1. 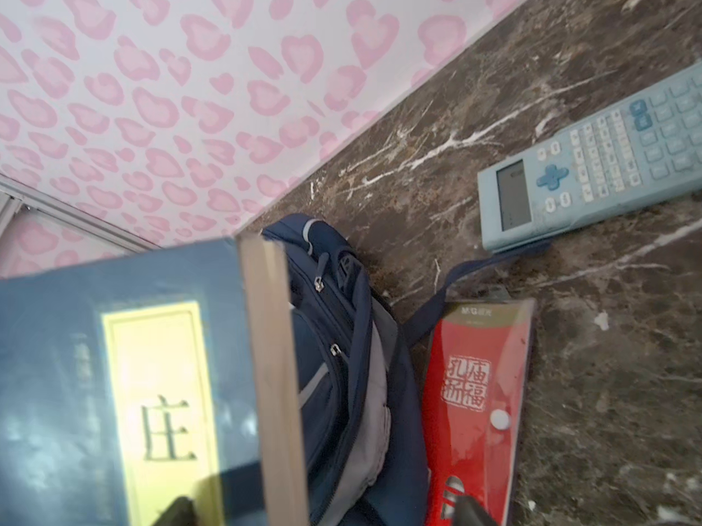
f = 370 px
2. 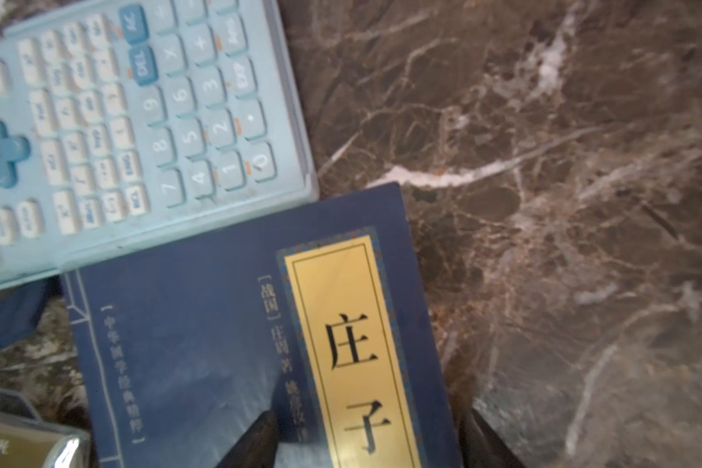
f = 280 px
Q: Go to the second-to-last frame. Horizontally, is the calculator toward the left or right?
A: right
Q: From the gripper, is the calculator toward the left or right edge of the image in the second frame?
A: left
